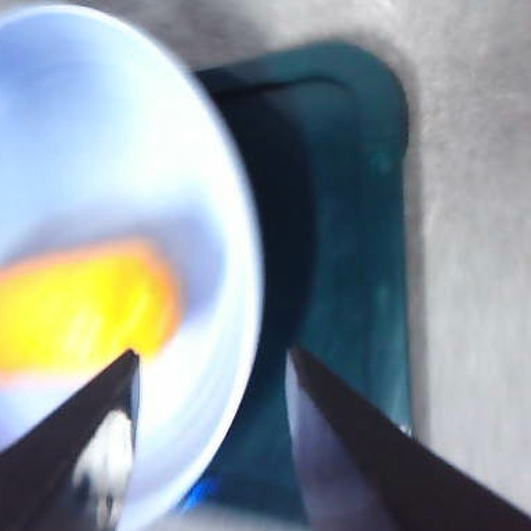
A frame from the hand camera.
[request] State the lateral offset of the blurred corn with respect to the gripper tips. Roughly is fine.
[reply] 55 mm to the left.
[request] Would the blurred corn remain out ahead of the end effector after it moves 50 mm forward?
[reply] Yes.
